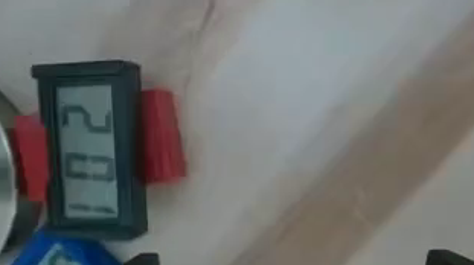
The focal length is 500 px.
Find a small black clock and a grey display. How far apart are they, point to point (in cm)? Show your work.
Small black clock: at (87, 90), depth ~ 16.9 cm
Grey display: at (87, 142), depth ~ 17.2 cm
Gap in the image plane ~ 1.8 cm
Depth gap = 17.2 - 16.9 = 0.3 cm
Distance = sqrt(gap in the image plane**2 + depth gap**2) = sqrt(1.8**2 + 0.3**2) = 1.8 cm
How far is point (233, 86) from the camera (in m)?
0.19
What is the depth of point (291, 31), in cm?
18.6
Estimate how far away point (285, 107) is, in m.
0.19
